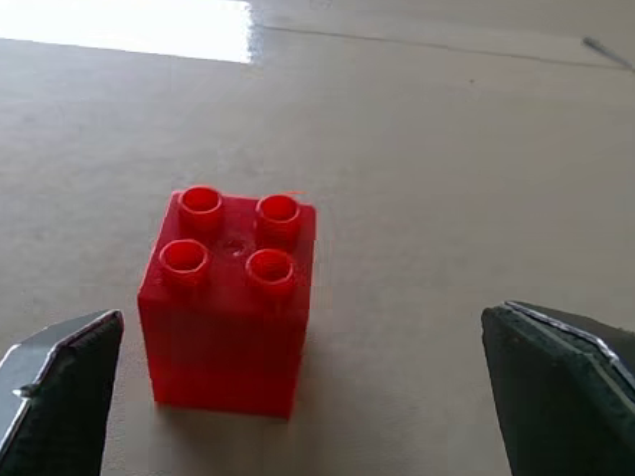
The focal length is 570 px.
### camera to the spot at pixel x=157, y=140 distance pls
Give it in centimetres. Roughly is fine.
It's about 18 cm away.

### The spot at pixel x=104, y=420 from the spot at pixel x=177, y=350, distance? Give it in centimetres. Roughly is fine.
Roughly 2 cm in a straight line.

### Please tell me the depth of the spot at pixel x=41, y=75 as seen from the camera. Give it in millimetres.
It's 195 mm away.

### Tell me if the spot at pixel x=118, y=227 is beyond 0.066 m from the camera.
Yes.

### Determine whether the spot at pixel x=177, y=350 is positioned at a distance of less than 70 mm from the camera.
No.

